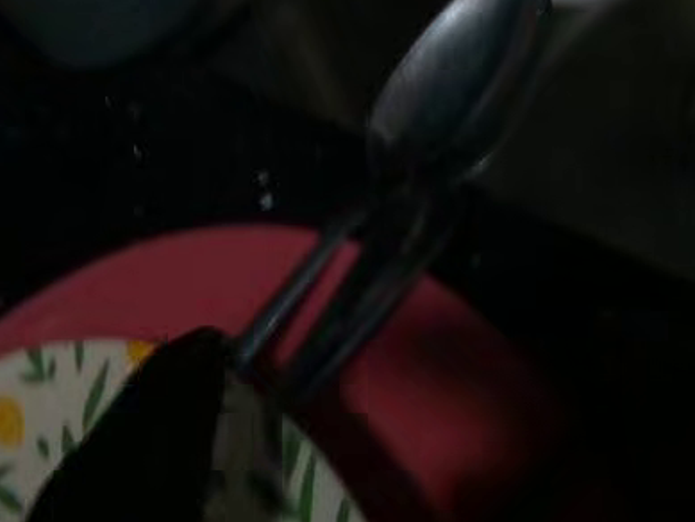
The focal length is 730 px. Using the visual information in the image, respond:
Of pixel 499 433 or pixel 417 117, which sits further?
pixel 417 117

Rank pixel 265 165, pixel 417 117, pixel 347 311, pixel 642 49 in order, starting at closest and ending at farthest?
pixel 347 311 → pixel 417 117 → pixel 265 165 → pixel 642 49

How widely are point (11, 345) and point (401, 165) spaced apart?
123mm

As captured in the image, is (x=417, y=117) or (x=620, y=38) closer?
(x=417, y=117)

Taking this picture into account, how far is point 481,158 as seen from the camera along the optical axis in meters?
0.18

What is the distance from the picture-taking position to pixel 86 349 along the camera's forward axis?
13.8 cm

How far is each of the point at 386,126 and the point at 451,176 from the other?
2.5 centimetres

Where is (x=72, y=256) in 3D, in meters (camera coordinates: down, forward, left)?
(-0.002, 0.256, 0.096)

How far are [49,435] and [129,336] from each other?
2.49 inches

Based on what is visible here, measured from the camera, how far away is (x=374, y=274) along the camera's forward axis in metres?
0.13

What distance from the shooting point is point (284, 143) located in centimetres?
25.3

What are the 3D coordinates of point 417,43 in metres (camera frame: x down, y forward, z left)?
(-0.059, 0.194, -0.019)

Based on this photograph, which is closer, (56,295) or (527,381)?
(527,381)

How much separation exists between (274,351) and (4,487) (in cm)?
5.7

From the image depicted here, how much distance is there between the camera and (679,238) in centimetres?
40.4

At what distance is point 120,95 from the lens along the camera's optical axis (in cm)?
31.4

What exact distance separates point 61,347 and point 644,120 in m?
0.40

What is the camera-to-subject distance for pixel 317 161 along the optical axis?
9.52 inches

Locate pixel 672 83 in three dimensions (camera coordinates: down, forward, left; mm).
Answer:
(-115, 454, -211)

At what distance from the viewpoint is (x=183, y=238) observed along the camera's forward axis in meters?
0.21

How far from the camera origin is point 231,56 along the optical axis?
1.140 feet

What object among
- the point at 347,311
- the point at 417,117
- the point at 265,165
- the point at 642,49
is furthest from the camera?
the point at 642,49
